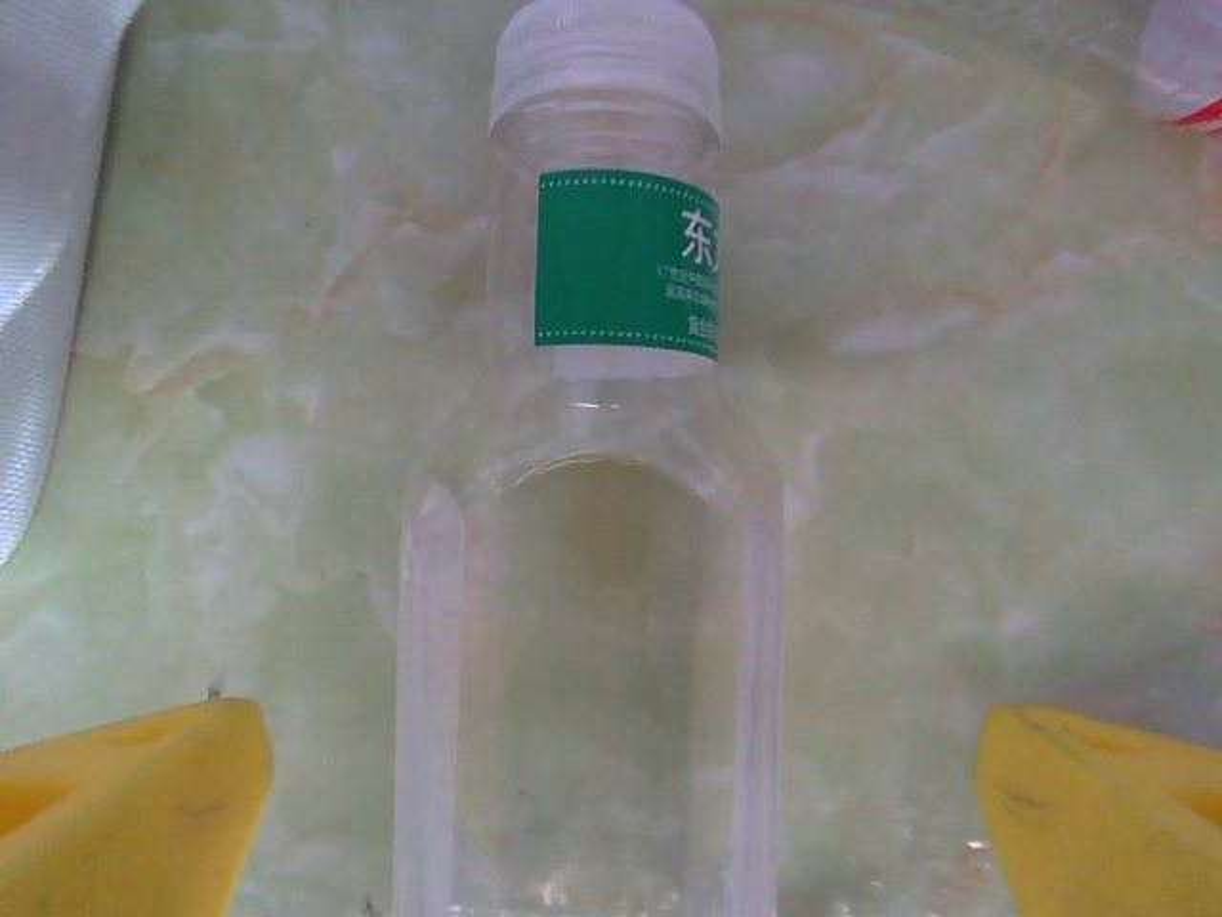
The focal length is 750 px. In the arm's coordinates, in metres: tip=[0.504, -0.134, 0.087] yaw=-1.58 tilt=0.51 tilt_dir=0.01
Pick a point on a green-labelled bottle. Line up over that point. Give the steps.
Green-labelled bottle: pixel (594, 575)
Going straight down, the gripper lands at: (624, 594)
Offset right in the picture ~ -0.007 m
Offset up in the picture ~ 0.004 m
Picture right, in the arm's axes = (cos(yaw), sin(yaw)) = (cos(-1.58), sin(-1.58)) = (-0.009, -1.000)
Picture up, in the arm's axes = (-sin(yaw), cos(yaw)) = (1.000, -0.009)
Move = offset right * picture right + offset up * picture up = -0.007 * (-0.009, -1.000) + 0.004 * (1.000, -0.009) = (0.004, 0.007) m
Goal = tip + move = (0.504, -0.134) + (0.004, 0.007) = (0.508, -0.127) m
Length of the move = sqrt(0.004**2 + 0.007**2) = 0.008 m
Lined up before the move (within 0.02 m)? 0.008 < 0.02, so yes
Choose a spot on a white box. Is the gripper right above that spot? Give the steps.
White box: pixel (48, 287)
Going straight down, the gripper lands at: (624, 594)
Offset right in the picture ~ -0.113 m
Offset up in the picture ~ 0.062 m
Picture right, in the arm's axes = (cos(yaw), sin(yaw)) = (cos(-1.58), sin(-1.58)) = (-0.009, -1.000)
Picture up, in the arm's axes = (-sin(yaw), cos(yaw)) = (1.000, -0.009)
Move = offset right * picture right + offset up * picture up = -0.113 * (-0.009, -1.000) + 0.062 * (1.000, -0.009) = (0.063, 0.112) m
Goal = tip + move = (0.504, -0.134) + (0.063, 0.112) = (0.567, -0.022) m
Length of the move = sqrt(0.063**2 + 0.112**2) = 0.129 m
Lined up (within 0.02 m)? 0.129 >= 0.02, so no
